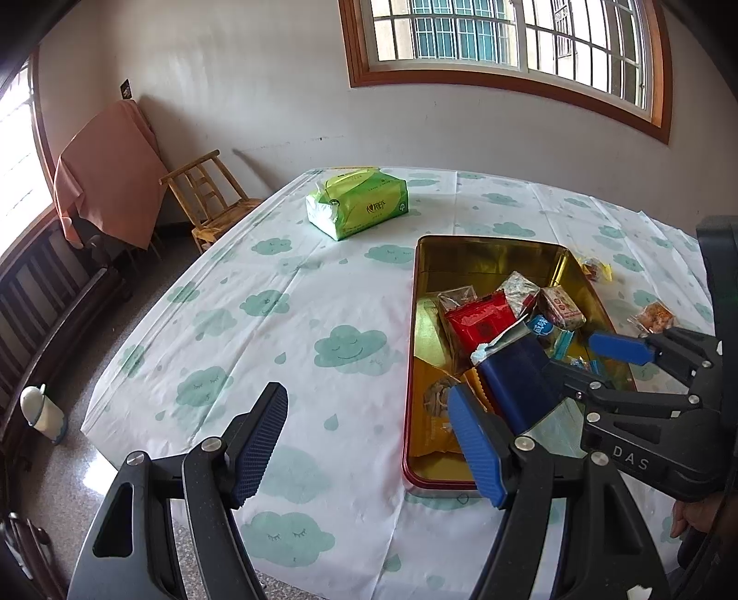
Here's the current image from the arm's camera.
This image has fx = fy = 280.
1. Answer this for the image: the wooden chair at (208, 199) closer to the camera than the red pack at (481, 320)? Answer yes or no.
No.
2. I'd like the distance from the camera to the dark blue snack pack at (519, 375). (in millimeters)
172 millimeters.
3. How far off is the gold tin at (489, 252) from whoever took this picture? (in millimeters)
280 millimeters.
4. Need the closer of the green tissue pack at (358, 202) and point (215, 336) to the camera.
Point (215, 336).
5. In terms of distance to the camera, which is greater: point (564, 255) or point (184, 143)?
Point (184, 143).
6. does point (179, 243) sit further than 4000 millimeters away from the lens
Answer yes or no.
No.
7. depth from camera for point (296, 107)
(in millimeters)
1095 millimeters.
